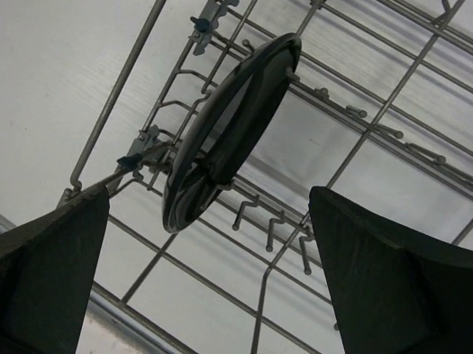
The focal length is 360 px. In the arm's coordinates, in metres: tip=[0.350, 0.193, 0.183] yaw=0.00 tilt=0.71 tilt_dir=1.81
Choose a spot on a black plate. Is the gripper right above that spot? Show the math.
Black plate: at (209, 173)
Where the gripper would land: (239, 150)
Offset right in the picture ~ -0.018 m
Offset up in the picture ~ -0.013 m
Picture right, in the arm's axes = (cos(yaw), sin(yaw)) = (cos(0.00), sin(0.00)) = (1.000, 0.000)
Picture up, in the arm's axes = (-sin(yaw), cos(yaw)) = (0.000, 1.000)
Move = offset right * picture right + offset up * picture up = -0.018 * (1.000, 0.000) + (-0.013) * (0.000, 1.000) = (-0.018, -0.013) m
Target = tip + move = (0.350, 0.193) + (-0.018, -0.013) = (0.332, 0.180) m
Length of the move = sqrt((-0.018)**2 + (-0.013)**2) = 0.022 m
Lined up (within 0.02 m)? 0.022 >= 0.02, so no
